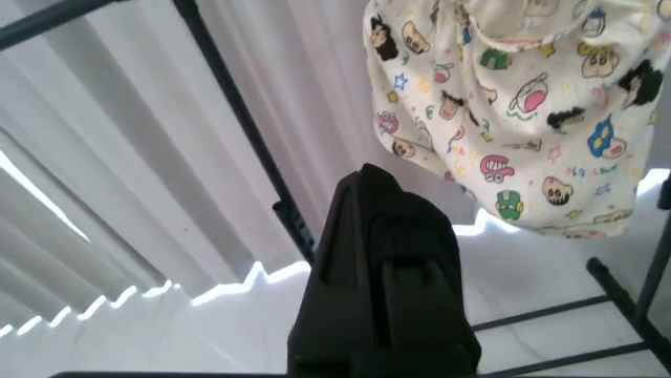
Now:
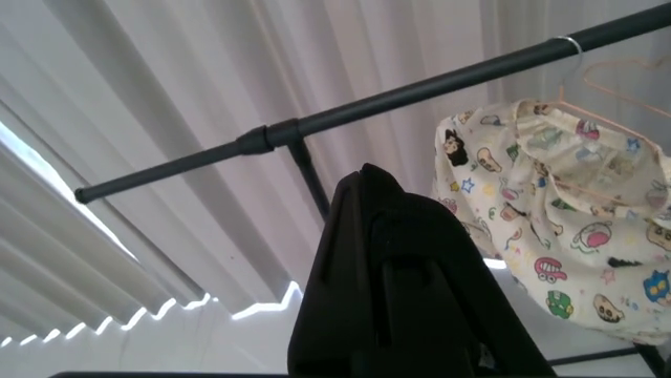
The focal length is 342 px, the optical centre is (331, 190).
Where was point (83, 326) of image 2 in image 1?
[38, 319]
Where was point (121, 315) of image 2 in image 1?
[77, 303]
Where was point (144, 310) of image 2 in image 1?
[103, 298]
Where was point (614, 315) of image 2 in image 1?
[563, 193]
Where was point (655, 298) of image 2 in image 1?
[600, 152]
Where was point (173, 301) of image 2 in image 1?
[134, 289]
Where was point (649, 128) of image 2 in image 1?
hidden
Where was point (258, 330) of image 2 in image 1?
[220, 313]
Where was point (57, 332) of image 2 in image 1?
[9, 328]
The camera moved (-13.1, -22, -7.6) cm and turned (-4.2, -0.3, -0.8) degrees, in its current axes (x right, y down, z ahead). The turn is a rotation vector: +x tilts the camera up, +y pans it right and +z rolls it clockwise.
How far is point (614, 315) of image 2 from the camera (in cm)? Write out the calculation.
In image 1: (563, 193)
Lens distortion: small
Corrected for the turn = (563, 193) rotated by (4.2, 0.3, 0.8) degrees = (566, 171)
Parallax in y = 171 - 315 = -144 px
Pixels from centre = 171 - 190 = -19 px
Depth = (focal length * move down - pixels from centre * move ahead) / parallax = (342 * (-22) - (-19) * (-7.6)) / (-144) = (-7524 - 144.4) / (-144) = -7668.4 / (-144) = 53.3 cm
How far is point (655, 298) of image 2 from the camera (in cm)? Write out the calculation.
In image 1: (600, 152)
Lens distortion: small
Corrected for the turn = (600, 152) rotated by (4.2, 0.3, 0.8) degrees = (606, 130)
Parallax in y = 130 - 298 = -168 px
Pixels from centre = 130 - 190 = -60 px
Depth = (focal length * move down - pixels from centre * move ahead) / parallax = (342 * (-22) - (-60) * (-7.6)) / (-168) = (-7524 - 456) / (-168) = -7980 / (-168) = 47.5 cm
